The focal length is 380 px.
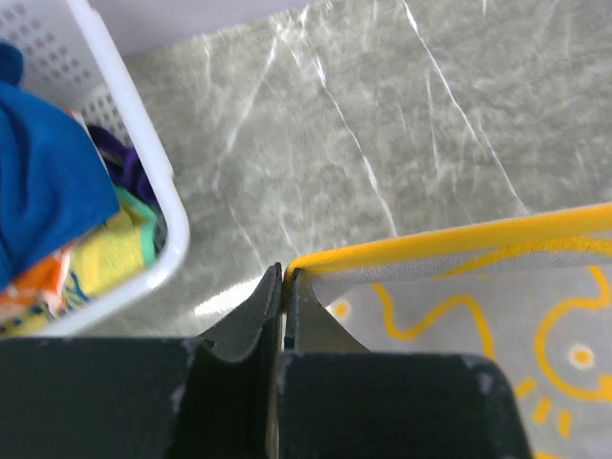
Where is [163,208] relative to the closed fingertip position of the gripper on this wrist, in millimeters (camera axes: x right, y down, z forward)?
(-87, -33, 95)

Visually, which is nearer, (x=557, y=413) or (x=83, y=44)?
(x=557, y=413)

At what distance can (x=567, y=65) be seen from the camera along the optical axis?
1.097 ft

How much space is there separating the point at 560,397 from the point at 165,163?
0.354 m

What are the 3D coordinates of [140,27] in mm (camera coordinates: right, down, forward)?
(-155, -193, 349)

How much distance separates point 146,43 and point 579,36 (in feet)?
1.340

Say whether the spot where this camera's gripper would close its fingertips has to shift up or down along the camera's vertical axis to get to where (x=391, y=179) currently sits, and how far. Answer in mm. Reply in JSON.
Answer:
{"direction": "up", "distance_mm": 65}

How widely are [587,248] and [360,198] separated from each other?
0.645ft

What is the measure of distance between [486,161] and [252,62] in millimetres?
238

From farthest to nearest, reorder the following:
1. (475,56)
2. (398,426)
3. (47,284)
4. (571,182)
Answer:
(475,56) > (571,182) > (47,284) > (398,426)

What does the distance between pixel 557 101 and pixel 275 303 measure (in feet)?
1.159

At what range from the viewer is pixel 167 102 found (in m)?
0.367

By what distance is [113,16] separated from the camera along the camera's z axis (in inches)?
13.04

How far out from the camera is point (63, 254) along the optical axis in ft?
0.937

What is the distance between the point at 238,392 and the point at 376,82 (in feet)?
1.145

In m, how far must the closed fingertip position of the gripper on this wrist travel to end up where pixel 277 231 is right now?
0.193

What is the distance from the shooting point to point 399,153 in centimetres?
33.9

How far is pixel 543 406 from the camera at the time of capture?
0.301 meters

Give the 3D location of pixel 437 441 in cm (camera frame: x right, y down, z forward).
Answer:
(1.0, 1.6, 2.9)

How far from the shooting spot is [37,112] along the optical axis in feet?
0.890

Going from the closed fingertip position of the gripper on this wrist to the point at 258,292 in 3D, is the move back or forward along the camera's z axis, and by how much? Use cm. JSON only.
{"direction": "back", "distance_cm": 3.5}

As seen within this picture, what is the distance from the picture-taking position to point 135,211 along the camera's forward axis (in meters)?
0.318

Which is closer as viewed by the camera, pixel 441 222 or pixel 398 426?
pixel 398 426

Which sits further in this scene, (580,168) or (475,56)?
(475,56)

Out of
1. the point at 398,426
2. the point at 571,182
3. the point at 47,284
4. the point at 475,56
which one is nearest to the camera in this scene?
the point at 398,426

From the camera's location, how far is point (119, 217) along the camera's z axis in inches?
11.80

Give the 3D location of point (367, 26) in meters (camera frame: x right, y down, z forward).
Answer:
(0.061, -0.198, 0.357)
